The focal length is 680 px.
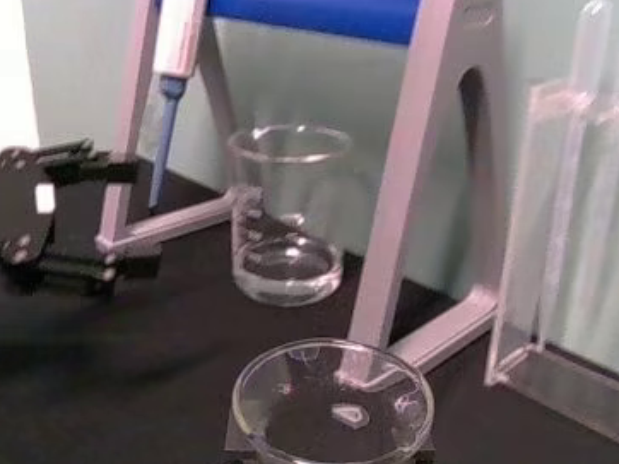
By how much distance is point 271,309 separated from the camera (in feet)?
1.657

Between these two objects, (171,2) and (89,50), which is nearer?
(171,2)

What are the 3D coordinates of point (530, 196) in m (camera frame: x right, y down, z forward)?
(0.126, -0.021, 0.385)

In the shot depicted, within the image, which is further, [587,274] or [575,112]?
[587,274]

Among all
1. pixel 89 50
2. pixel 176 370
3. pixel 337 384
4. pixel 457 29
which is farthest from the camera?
pixel 89 50

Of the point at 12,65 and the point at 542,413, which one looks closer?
the point at 542,413

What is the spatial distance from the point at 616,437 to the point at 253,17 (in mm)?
342

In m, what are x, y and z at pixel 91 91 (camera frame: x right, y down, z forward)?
(-0.294, -0.189, 0.897)

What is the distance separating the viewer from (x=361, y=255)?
23.45 inches

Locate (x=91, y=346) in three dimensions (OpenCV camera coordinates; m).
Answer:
(-0.146, 0.077, 0.450)

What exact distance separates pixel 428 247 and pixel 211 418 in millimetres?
235

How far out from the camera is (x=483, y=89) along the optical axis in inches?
15.39

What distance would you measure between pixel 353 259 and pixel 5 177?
0.313 metres

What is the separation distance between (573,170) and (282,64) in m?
0.308

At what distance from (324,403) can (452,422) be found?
25.2 centimetres

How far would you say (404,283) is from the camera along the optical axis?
0.552 metres

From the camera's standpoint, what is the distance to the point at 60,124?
998 millimetres

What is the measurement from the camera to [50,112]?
3.325 feet

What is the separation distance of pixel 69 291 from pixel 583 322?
32.7cm

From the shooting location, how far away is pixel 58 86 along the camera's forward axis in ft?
3.173

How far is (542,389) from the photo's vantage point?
414 millimetres

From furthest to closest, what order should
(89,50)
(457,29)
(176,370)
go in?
(89,50) > (176,370) > (457,29)

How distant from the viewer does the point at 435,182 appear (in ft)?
1.701
